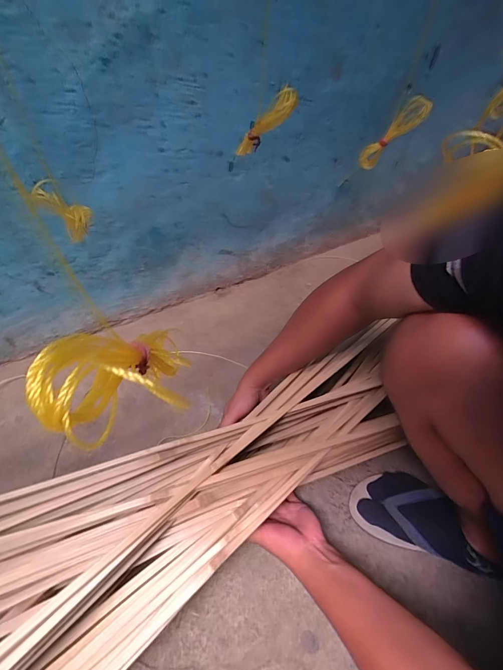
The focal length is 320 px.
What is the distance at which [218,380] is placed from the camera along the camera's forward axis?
2.344 feet

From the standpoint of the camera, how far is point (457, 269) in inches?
10.10

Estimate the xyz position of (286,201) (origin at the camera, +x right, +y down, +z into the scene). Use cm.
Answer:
(8.0, -30.6, 74.2)

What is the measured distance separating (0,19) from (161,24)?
17.0 centimetres

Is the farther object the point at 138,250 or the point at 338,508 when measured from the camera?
the point at 138,250

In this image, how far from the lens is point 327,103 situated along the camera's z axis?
1.981 ft

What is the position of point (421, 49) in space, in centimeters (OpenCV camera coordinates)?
(31.7, -53.2, 60.4)

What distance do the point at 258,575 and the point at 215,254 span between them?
24.92 inches

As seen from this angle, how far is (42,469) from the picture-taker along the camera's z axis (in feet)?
1.905

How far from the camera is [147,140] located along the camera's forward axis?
498 millimetres

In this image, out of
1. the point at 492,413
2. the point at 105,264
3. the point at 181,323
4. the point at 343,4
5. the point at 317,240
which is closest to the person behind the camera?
the point at 492,413

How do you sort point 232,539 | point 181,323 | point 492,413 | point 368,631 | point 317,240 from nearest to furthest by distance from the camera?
1. point 492,413
2. point 368,631
3. point 232,539
4. point 181,323
5. point 317,240

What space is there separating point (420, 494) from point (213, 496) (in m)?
0.361

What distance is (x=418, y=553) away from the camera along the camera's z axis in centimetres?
55.0

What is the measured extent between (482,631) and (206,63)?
92.8 cm

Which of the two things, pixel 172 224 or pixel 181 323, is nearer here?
pixel 172 224

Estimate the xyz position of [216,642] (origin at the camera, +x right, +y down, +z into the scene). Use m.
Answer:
(-0.051, 0.452, 0.475)

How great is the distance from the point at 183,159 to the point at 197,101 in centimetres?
8.8

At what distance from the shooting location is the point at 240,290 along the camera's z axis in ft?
2.846

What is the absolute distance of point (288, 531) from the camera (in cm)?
46.7

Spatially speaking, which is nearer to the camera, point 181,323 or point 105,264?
point 105,264

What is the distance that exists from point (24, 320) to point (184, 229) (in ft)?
1.204

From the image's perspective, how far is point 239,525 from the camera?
16.63 inches
